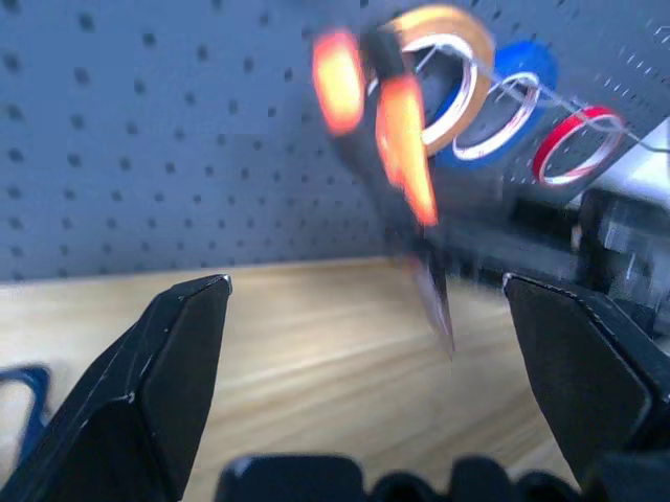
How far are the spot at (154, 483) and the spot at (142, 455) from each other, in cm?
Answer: 0.7 cm
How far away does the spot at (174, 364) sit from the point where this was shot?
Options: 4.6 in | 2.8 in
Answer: 2.8 in
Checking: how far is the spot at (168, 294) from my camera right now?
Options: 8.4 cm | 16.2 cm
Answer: 8.4 cm
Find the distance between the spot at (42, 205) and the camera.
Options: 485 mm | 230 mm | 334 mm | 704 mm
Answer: 230 mm
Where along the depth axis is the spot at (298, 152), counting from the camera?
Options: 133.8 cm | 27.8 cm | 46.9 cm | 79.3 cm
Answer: 27.8 cm
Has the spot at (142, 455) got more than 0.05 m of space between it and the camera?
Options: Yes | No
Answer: Yes
